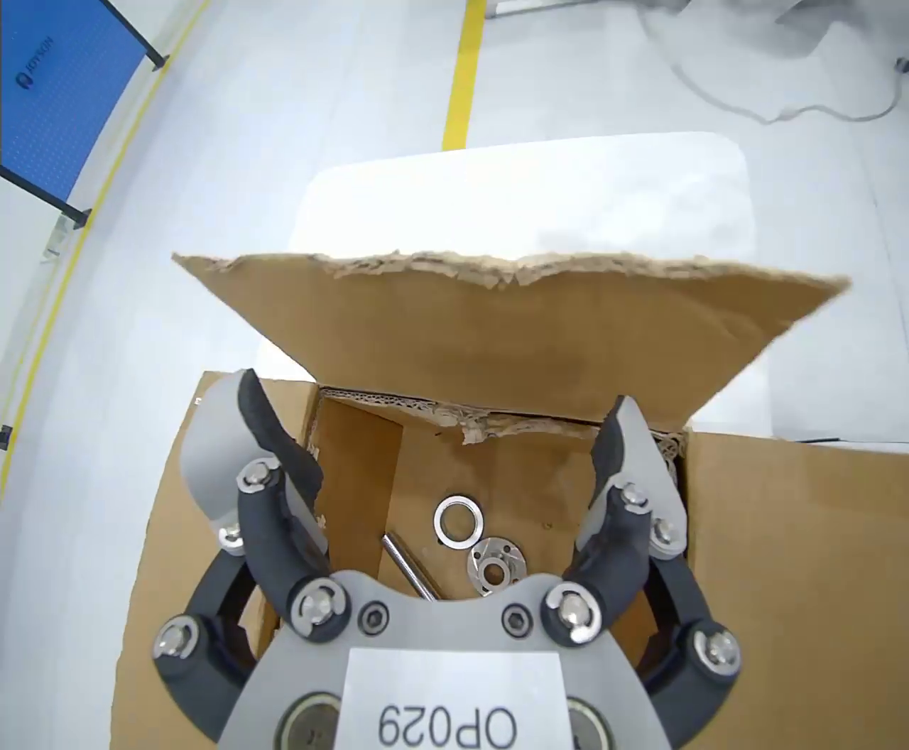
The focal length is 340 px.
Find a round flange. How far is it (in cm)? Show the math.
Pixel: (498, 566)
Edges: (468, 576), (519, 550)
Span in pixels = sqrt((519 - 468)^2 + (576 - 550)^2) = 57 px
Physical span ≈ 5.6 cm
Distance = focal length * physical span / span in pixels = 340 * 5.6 / 57 = 33.4 cm
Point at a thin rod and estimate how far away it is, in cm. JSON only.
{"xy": [407, 569], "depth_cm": 34.3}
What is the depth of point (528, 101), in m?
1.272
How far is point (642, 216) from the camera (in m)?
0.373
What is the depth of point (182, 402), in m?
1.385
